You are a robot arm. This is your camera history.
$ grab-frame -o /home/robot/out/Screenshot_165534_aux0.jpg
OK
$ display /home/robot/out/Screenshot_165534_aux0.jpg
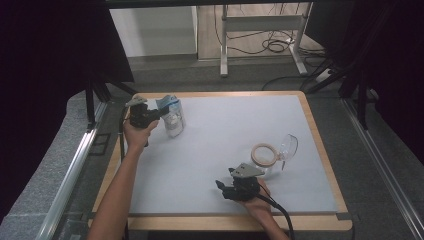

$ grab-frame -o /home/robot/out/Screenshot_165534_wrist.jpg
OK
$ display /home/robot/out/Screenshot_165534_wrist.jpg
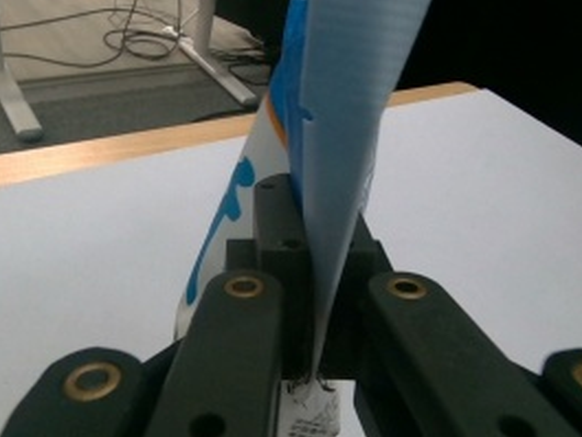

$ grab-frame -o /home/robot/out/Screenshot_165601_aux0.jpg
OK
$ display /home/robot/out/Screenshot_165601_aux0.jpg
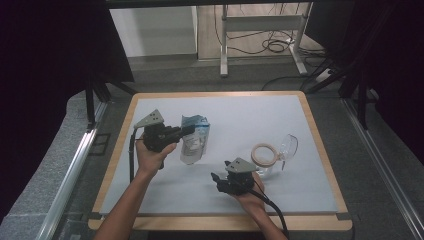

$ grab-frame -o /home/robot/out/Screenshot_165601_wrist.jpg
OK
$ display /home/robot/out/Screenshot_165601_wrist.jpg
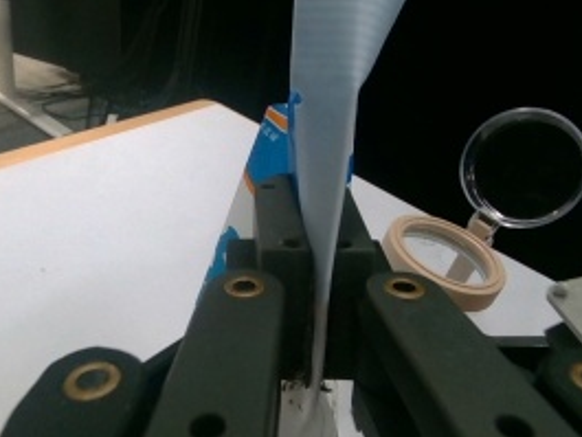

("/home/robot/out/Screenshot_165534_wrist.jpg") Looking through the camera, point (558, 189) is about 0.455m away.
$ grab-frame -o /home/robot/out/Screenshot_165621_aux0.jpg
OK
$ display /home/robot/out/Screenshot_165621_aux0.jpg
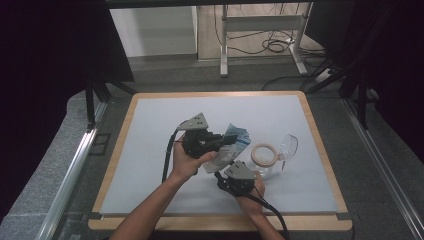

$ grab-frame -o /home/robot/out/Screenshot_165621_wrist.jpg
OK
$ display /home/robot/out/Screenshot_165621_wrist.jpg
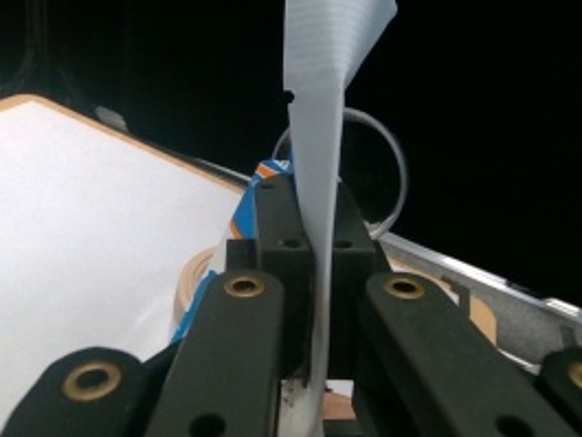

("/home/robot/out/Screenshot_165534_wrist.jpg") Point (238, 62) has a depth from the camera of 2.071m.
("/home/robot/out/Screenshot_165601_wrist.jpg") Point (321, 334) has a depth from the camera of 0.088m.
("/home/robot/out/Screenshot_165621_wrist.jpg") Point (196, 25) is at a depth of 1.308m.
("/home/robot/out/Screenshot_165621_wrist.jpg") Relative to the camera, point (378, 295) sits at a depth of 0.077m.
